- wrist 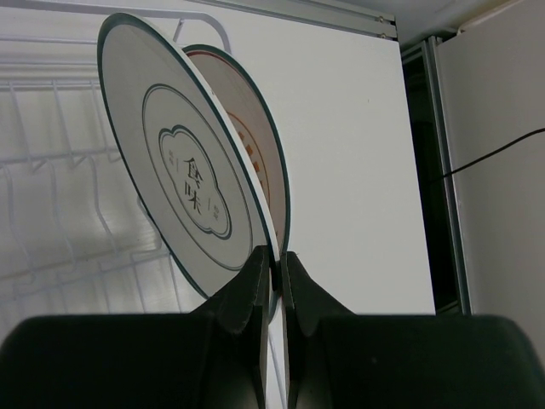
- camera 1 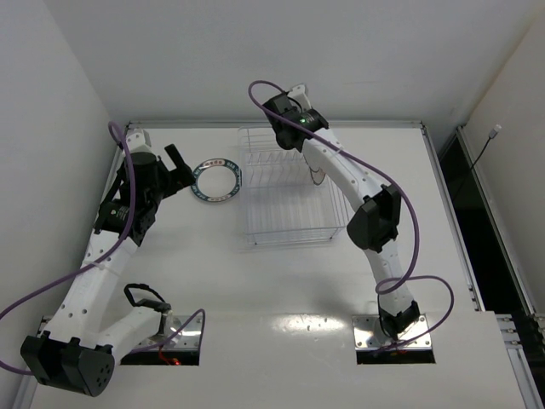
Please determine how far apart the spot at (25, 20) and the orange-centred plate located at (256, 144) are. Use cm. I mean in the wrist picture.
In the real scene, the spot at (25, 20) and the orange-centred plate located at (256, 144) are separated by 26.7 cm, point to point.
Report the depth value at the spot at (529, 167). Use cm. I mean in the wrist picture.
The photo places the spot at (529, 167) at a depth of 62.6 cm.
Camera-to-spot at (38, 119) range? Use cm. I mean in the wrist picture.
The spot at (38, 119) is at a depth of 29.6 cm.
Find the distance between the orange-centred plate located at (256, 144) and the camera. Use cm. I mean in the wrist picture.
The orange-centred plate located at (256, 144) lies at roughly 19.9 cm from the camera.
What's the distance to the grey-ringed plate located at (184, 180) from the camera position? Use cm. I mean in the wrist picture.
The grey-ringed plate located at (184, 180) is at a depth of 19.3 cm.
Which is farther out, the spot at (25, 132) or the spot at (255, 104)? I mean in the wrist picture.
Of the spot at (25, 132) and the spot at (255, 104), the one farther from the camera is the spot at (25, 132).
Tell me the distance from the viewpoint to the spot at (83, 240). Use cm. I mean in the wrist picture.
Judging by eye, the spot at (83, 240) is 30.8 cm from the camera.
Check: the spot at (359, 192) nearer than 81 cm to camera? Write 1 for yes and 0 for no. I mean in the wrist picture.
1
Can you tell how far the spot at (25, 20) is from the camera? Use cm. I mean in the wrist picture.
The depth at the spot at (25, 20) is 29.5 cm.
